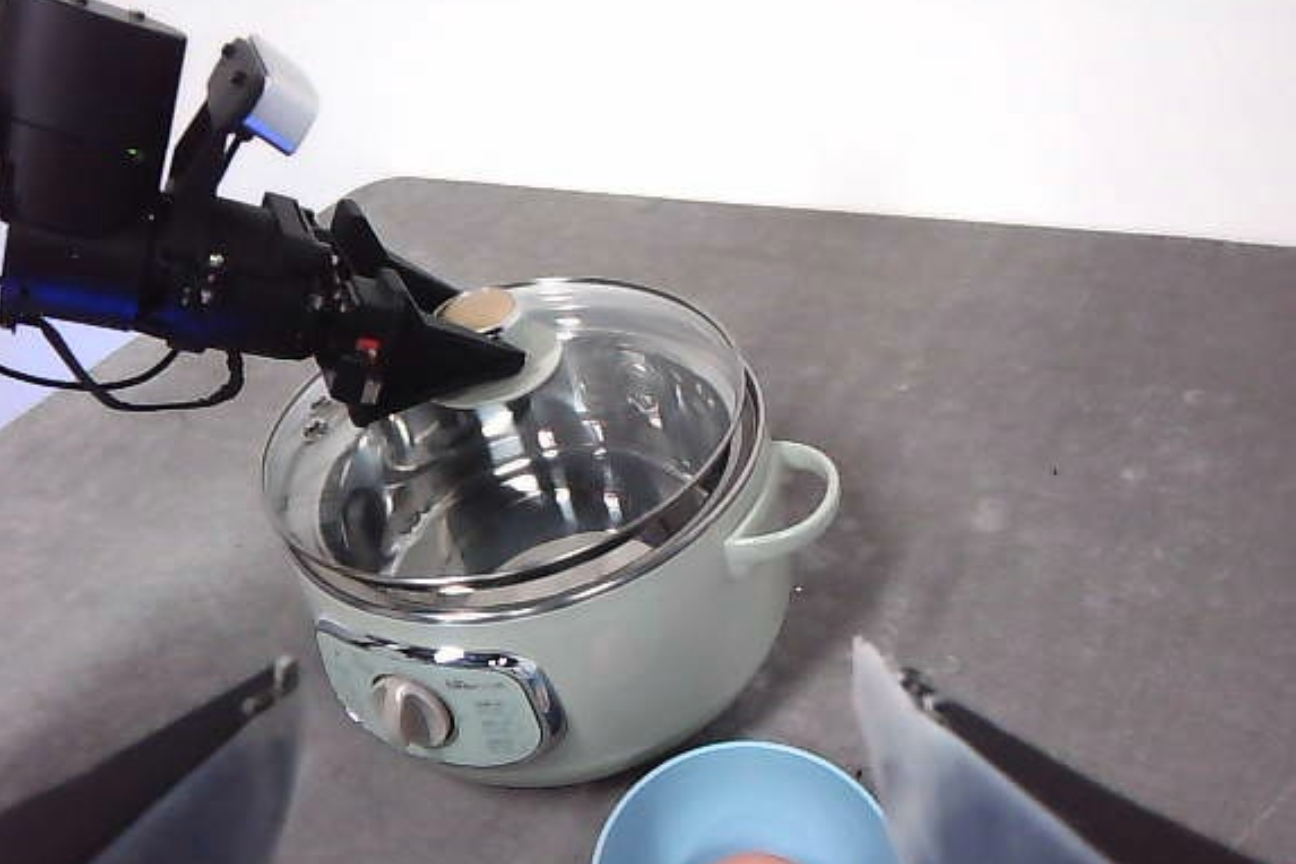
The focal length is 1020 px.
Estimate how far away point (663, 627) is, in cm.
42.0
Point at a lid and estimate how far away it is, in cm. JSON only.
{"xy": [514, 480], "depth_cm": 56.3}
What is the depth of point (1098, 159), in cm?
74.0
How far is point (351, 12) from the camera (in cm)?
99.8
